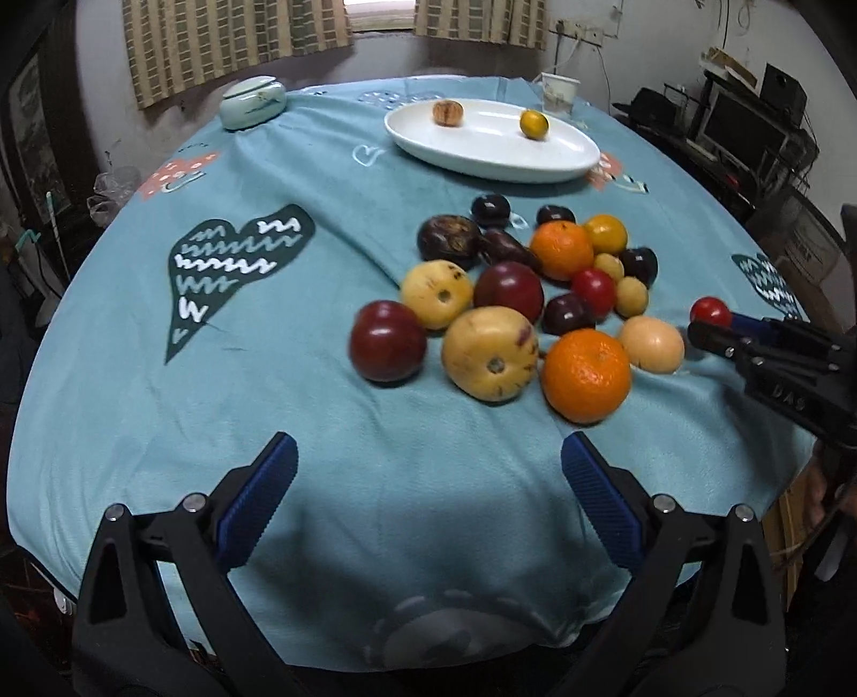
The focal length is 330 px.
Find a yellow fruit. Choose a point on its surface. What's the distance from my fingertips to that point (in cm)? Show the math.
Where the fingertips would meet: pixel (427, 425), depth ≈ 13.1 cm
Yellow fruit: pixel (489, 354), depth ≈ 14.1 cm
Forward = object depth - fingertip depth = 14.1 - 13.1 = 1.0 cm
Right of the fingertips ≈ 2.7 cm
Down from the fingertips ≈ -2.8 cm
Straight-line distance = sqrt(forward^2 + right^2 + down^2) = sqrt(1.0^2 + 2.7^2 + (-2.8)^2) = 4.0 cm
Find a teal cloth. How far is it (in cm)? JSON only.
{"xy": [429, 533], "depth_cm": 11.9}
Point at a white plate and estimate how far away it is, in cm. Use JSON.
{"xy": [489, 146], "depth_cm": 33.7}
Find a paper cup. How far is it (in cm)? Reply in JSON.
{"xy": [561, 90], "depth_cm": 41.5}
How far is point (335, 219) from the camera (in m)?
0.244
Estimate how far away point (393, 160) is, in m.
0.310
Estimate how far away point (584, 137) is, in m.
0.330
